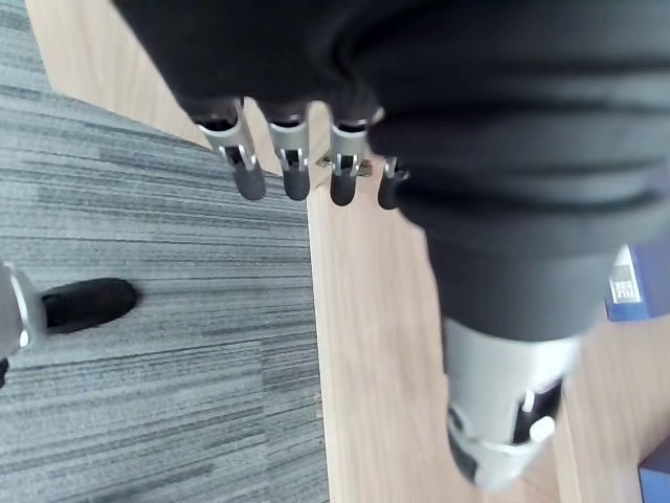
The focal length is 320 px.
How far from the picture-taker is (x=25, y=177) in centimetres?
45.5

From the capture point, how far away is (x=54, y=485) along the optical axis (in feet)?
1.360

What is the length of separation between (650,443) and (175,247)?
0.708 m

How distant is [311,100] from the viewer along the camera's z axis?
0.076 m

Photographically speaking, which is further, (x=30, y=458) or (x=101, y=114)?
(x=101, y=114)

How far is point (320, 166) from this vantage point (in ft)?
1.848

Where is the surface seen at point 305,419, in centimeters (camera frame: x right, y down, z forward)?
(-7.5, 30.5, 60.7)

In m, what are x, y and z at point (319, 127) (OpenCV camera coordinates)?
(-0.035, -0.194, 0.461)

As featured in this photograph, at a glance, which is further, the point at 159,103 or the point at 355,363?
the point at 355,363

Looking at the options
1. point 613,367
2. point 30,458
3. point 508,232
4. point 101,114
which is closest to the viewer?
point 508,232

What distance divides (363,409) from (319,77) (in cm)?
62.8

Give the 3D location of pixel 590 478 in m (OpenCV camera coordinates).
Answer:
(0.223, 0.197, 0.282)

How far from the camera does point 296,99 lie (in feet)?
0.247

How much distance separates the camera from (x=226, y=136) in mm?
121

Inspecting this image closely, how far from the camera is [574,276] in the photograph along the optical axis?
0.047 meters

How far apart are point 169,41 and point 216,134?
0.192 feet

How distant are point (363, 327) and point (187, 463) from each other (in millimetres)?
368

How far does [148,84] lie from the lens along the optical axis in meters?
0.408

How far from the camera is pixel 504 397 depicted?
5.9cm

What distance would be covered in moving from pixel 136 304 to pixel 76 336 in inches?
3.30

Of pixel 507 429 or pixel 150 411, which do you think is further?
pixel 150 411

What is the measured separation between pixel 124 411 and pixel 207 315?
176mm

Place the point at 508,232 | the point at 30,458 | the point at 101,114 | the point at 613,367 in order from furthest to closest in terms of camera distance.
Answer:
the point at 101,114, the point at 30,458, the point at 613,367, the point at 508,232
